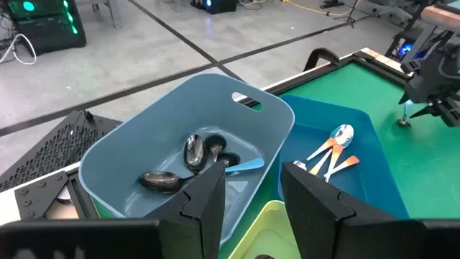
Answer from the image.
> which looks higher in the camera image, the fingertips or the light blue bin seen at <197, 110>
the light blue bin seen at <197, 110>
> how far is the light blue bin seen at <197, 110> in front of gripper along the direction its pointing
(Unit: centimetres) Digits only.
30.6
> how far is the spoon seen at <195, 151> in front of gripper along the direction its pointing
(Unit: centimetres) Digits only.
26.6
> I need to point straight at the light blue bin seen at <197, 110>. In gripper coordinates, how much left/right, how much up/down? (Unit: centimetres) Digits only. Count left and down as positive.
+7.4, +5.1
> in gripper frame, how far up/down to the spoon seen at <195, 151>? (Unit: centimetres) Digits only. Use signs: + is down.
+11.2
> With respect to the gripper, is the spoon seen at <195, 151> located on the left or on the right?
left
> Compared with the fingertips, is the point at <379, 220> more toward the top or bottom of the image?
bottom
